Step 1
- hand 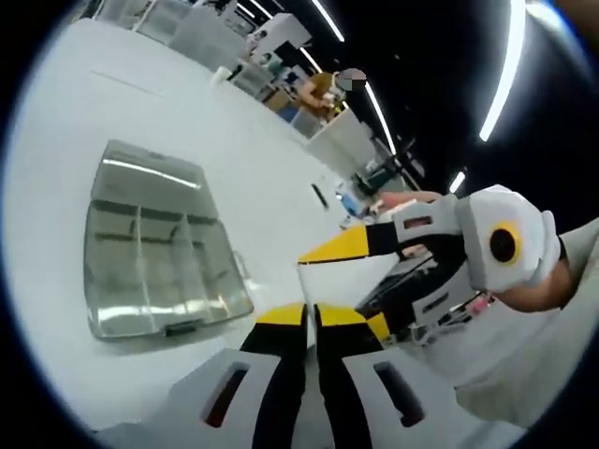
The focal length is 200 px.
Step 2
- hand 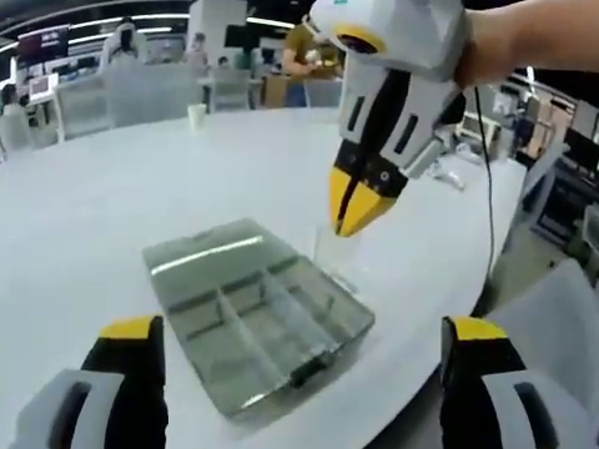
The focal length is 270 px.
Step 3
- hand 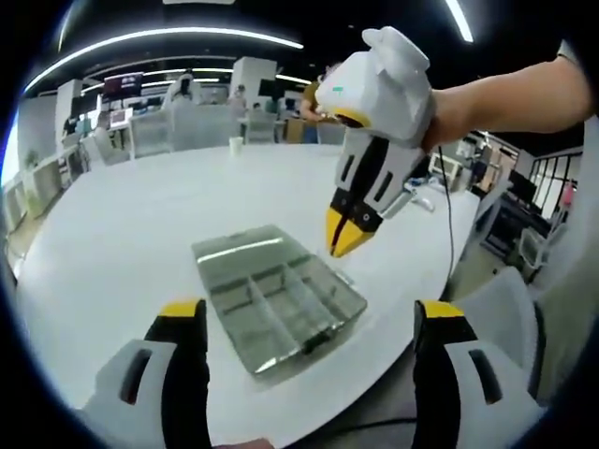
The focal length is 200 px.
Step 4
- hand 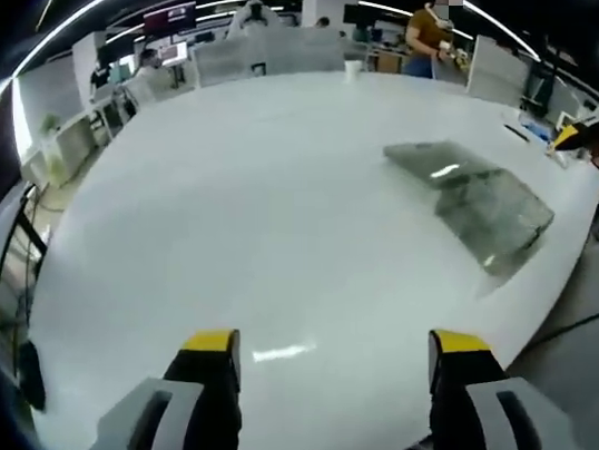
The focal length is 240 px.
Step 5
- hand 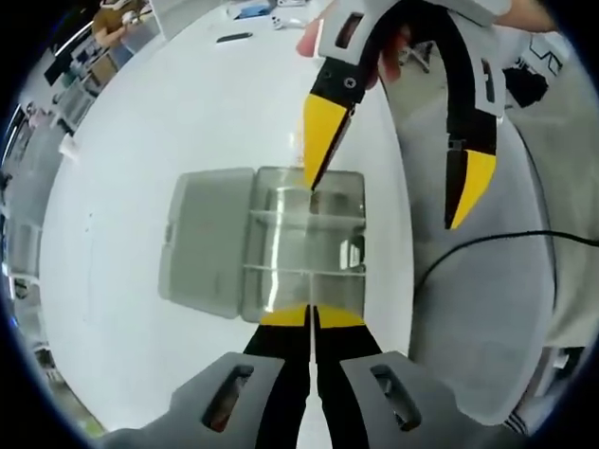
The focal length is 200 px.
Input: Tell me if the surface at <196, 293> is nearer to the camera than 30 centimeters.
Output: Yes.
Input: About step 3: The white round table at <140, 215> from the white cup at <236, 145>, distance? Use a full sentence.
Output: The distance from the white round table at <140, 215> to the white cup at <236, 145> is 60.5 centimeters.
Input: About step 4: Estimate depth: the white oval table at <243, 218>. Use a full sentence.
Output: In camera coordinates, the white oval table at <243, 218> has a depth of 26.4 centimeters.
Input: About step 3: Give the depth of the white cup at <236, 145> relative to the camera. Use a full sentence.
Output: The photo places the white cup at <236, 145> at a depth of 85.7 centimeters.
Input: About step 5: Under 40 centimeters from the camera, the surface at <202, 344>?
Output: Yes.
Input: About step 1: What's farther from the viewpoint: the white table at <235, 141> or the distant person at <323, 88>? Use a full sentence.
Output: Between the white table at <235, 141> and the distant person at <323, 88>, the object deeper in the scene is the distant person.
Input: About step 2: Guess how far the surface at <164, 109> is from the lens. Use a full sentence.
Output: The surface at <164, 109> lies at roughly 104.7 centimeters from the camera.
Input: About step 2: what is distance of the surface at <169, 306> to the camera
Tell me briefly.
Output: The surface at <169, 306> sits 22.8 centimeters from the camera.
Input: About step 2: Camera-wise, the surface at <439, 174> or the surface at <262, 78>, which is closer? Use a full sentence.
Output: Between the surface at <439, 174> and the surface at <262, 78>, the one that comes first in depth is the surface at <439, 174>.
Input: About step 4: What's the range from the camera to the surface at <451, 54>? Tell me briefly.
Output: The surface at <451, 54> sits 103.1 centimeters from the camera.
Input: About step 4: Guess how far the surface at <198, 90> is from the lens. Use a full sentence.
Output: Along the camera's viewing axis, the surface at <198, 90> is 85.1 centimeters out.
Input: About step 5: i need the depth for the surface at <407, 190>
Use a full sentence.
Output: The estimated depth of the surface at <407, 190> from the camera is 27.5 centimeters.
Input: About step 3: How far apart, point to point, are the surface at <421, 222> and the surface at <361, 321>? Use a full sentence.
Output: A straight line from the surface at <421, 222> to the surface at <361, 321> would be 43.6 centimeters long.
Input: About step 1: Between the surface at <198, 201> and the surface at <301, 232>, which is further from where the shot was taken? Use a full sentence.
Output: For the surface at <301, 232> versus the surface at <198, 201>, the deeper object is the surface at <301, 232>.
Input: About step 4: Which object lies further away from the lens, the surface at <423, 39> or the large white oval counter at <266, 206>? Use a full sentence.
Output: Of the pair the surface at <423, 39> and the large white oval counter at <266, 206>, the one farther out is the surface at <423, 39>.
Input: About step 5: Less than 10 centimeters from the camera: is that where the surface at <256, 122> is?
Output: No.
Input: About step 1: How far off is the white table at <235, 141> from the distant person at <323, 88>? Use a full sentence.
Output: The estimated distance from the white table at <235, 141> to the distant person at <323, 88> is 141.1 centimeters.
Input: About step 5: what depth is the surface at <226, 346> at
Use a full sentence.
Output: Looking through the camera, the surface at <226, 346> is about 20.3 centimeters away.
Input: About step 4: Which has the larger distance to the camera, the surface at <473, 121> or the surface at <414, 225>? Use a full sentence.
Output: Measured from the camera, the farther of the surface at <473, 121> and the surface at <414, 225> is the surface at <473, 121>.
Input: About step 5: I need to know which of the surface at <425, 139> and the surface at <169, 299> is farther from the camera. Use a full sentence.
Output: Measured from the camera, the farther of the surface at <425, 139> and the surface at <169, 299> is the surface at <425, 139>.
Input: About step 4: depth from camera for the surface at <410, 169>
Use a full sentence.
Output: Relative to the camera, the surface at <410, 169> sits at a depth of 27.5 centimeters.
